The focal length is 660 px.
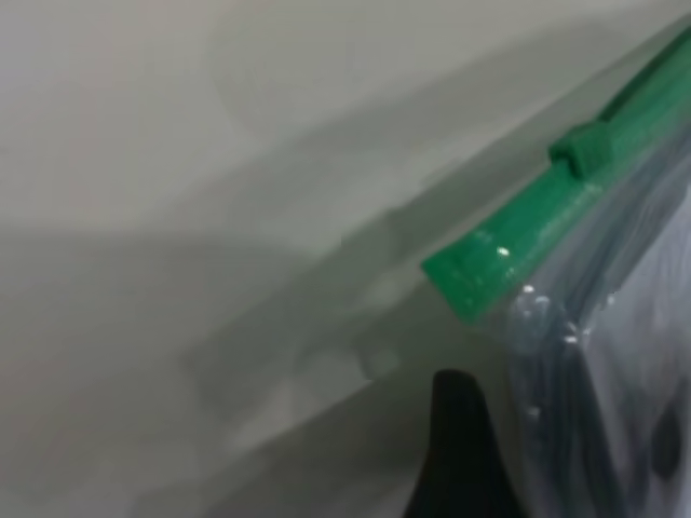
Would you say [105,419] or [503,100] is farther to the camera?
[503,100]

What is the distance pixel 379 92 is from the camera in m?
0.14

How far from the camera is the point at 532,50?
15.1 cm

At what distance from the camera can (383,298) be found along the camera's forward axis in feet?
0.45

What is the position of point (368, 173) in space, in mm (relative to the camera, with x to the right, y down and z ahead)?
(3, -19, 136)

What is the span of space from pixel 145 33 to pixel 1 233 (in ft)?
0.15

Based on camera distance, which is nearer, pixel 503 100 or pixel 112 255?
pixel 112 255

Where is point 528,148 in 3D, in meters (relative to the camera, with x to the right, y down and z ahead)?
(0.039, -0.026, 0.148)

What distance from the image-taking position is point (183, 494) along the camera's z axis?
12.0cm

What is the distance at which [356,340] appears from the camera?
0.13 m

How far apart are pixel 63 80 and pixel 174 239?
3.3 centimetres

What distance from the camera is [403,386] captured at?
5.46 inches

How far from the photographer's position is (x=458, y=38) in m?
0.15

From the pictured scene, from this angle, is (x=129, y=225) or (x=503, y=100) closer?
(x=129, y=225)

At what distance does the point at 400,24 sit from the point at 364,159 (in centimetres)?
3.3

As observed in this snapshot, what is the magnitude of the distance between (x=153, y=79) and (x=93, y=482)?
73mm

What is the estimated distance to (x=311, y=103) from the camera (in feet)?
0.44

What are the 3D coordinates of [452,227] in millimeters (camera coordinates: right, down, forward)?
(22, -9, 142)

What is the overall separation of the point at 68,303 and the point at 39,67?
1.63 inches

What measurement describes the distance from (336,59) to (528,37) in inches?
1.83

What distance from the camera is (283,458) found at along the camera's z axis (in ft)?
0.42
